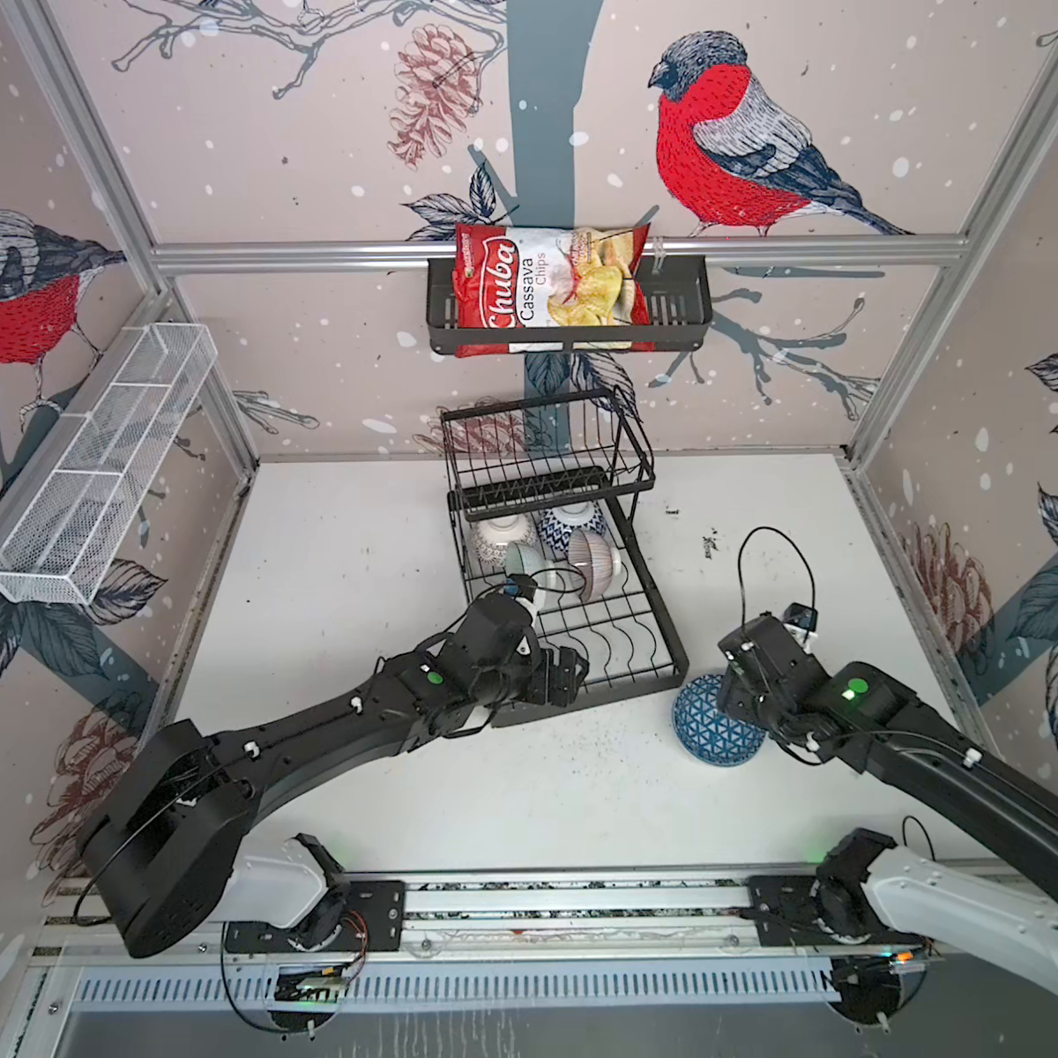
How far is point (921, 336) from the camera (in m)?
1.05
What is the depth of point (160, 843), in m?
0.42
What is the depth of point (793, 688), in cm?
60.6
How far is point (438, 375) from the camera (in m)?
1.14
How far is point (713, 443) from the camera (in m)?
1.27
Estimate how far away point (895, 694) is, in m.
0.55
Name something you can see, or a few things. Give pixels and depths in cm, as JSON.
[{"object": "white wire mesh basket", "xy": [57, 544], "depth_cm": 71.3}, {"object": "red cassava chips bag", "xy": [505, 277], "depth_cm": 89.0}]
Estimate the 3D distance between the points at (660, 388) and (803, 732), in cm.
73.6
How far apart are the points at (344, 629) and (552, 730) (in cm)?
35.4
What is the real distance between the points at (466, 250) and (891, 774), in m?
0.78
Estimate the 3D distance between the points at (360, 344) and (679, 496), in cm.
62.6
